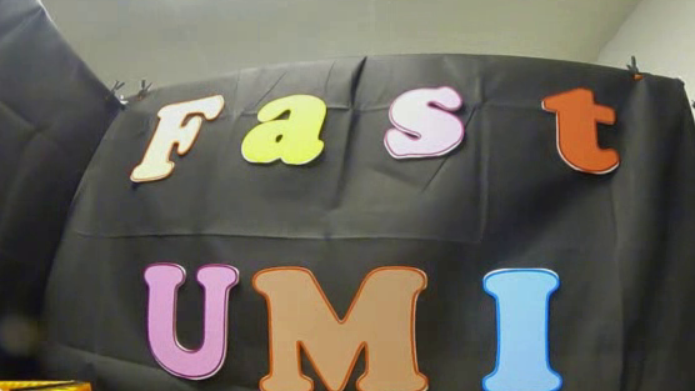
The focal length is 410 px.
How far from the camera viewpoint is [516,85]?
100.4 centimetres

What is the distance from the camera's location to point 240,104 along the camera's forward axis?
48.79 inches

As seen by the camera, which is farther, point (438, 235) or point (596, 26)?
point (596, 26)

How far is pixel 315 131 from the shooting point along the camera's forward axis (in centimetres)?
108.4

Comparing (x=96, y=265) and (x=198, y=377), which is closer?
(x=198, y=377)

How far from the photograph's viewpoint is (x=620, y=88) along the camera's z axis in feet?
3.057

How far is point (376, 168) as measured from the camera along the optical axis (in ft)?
3.203

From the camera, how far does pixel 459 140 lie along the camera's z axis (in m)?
0.944

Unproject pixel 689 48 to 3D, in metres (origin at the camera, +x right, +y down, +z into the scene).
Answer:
(1.107, -0.735, 1.031)

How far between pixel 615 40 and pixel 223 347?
2.314m

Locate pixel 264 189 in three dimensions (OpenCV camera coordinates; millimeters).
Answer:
(-208, -26, 1032)

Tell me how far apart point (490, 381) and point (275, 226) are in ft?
2.009

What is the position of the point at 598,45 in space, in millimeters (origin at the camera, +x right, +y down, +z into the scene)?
(1332, -1125, 1984)

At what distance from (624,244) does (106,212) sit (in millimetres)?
1452

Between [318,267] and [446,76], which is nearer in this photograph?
[318,267]

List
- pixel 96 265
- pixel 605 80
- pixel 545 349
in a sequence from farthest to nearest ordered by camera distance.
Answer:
pixel 96 265
pixel 605 80
pixel 545 349

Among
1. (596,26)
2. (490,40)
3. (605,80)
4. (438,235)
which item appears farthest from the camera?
(490,40)

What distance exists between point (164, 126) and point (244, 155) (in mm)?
433

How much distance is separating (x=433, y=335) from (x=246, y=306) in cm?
42.3

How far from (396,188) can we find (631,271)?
54.7 cm

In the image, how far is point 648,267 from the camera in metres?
0.664

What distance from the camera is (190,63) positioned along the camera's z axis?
238.0 cm

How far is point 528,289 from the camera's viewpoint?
2.388 feet
